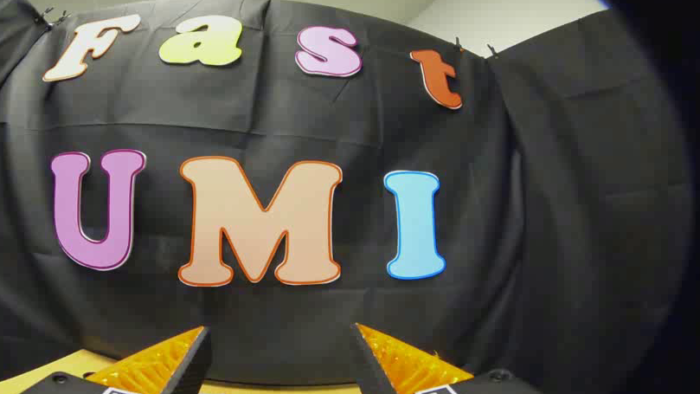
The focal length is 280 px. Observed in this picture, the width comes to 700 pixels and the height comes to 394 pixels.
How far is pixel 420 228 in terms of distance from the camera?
2.297 ft

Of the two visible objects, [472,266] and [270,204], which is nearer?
[270,204]

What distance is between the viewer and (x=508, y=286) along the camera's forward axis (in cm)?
75.1

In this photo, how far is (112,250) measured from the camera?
1.400 ft

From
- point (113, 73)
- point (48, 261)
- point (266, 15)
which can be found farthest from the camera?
point (266, 15)

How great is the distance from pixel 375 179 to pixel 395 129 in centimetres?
19.8

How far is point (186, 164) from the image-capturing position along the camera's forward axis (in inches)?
20.74

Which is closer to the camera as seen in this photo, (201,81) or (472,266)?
(201,81)

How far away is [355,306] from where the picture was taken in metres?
0.58

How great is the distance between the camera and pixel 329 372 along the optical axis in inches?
21.55

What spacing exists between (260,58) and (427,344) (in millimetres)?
1012

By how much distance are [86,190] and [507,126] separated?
1.41 meters

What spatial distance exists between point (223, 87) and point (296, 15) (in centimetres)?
50.8

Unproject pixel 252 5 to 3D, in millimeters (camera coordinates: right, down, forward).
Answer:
(-298, -824, 762)

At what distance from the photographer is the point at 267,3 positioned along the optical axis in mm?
805

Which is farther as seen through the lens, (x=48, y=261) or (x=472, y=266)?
(x=472, y=266)

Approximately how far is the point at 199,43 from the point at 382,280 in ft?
2.98

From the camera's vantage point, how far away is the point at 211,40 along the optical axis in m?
0.65

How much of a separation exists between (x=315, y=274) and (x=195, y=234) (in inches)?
10.77

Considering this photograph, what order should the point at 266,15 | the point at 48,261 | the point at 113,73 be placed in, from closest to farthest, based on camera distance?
the point at 48,261 < the point at 113,73 < the point at 266,15

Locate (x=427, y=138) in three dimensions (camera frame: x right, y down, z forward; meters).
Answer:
(0.244, -0.200, 0.823)

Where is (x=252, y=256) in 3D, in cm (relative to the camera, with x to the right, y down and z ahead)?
(-19.9, 14.1, 53.8)

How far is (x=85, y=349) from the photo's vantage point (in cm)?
37.9
